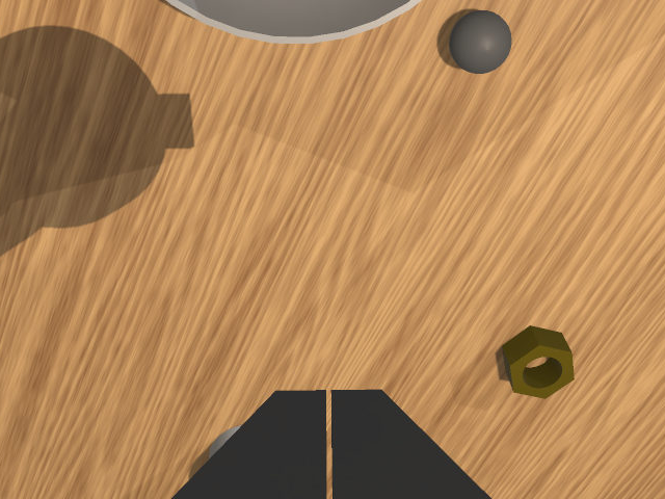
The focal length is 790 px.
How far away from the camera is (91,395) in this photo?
50.3 cm

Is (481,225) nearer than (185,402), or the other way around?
(481,225)

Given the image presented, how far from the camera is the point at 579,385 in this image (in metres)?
0.525

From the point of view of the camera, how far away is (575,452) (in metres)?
0.558

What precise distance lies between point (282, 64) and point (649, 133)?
0.204m

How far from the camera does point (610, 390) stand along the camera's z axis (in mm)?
530

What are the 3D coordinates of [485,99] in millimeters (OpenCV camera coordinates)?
(81, -79, 418)

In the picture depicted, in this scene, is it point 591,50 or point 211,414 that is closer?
point 591,50

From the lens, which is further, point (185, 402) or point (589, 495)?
point (589, 495)

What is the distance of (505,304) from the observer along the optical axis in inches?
19.19

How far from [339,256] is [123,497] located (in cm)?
24.3

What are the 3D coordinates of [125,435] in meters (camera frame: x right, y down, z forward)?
(-0.137, 0.122, 0.522)

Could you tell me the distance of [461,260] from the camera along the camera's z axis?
0.469m

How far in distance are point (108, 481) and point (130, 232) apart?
19.9cm

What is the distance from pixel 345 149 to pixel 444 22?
0.272ft

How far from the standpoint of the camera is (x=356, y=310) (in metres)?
0.482

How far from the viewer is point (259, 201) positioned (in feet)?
1.444
